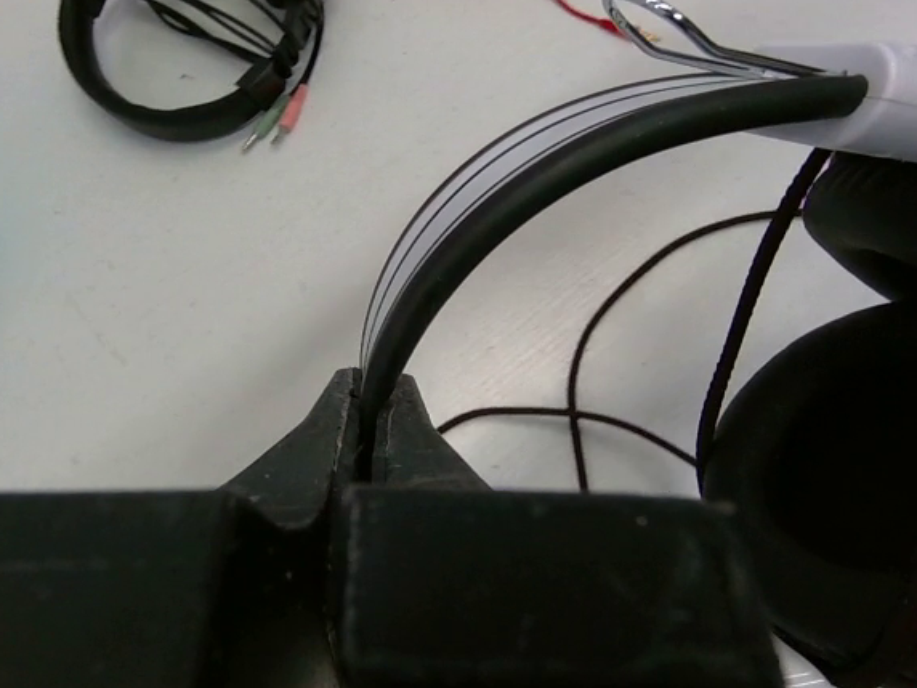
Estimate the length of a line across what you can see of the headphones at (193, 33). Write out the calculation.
Physical size ≈ 16.1 cm
Endpoints: (60, 33), (310, 33)
Size in the image = 310 - 60 = 250 px
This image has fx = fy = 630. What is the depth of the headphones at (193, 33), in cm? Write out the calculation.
Distance from the camera = focal length · physical size / size in the image = 630 · 16.1 / 250 = 40.6 cm
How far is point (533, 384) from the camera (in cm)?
34.0
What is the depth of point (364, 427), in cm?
10.8
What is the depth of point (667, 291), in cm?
34.4
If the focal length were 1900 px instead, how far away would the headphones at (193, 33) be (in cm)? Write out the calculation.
Distance from the camera = focal length · physical size / size in the image = 1900 · 16.1 / 250 = 122.4 cm
